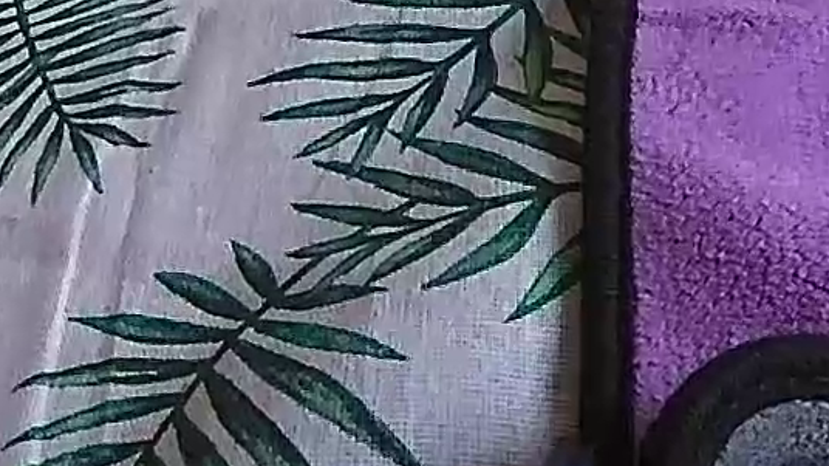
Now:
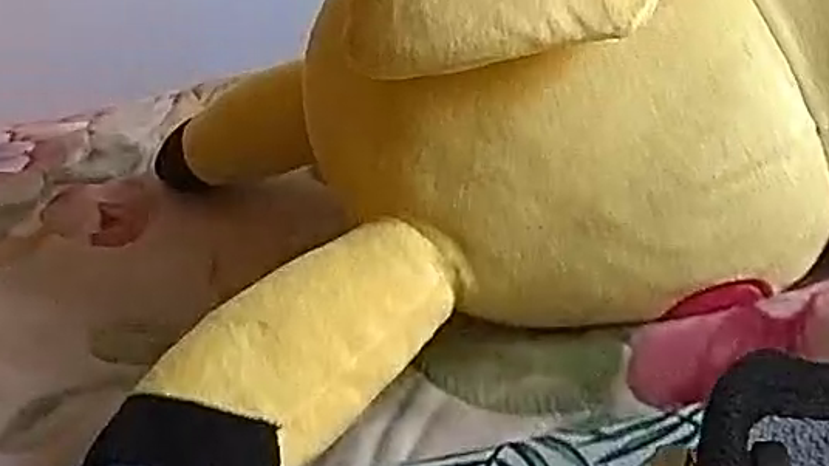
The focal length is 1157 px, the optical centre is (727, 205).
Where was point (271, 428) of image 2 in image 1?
out of view
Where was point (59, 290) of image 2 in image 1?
out of view
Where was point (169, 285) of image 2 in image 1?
out of view
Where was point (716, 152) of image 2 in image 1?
out of view
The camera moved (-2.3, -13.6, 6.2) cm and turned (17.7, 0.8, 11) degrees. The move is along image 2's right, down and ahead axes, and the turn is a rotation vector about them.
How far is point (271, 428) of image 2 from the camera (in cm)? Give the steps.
In image 1: out of view, so can't triangulate
Estimated depth ≈ 35.4 cm
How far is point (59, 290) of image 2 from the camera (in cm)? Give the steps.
In image 1: out of view, so can't triangulate
Estimated depth ≈ 49.5 cm
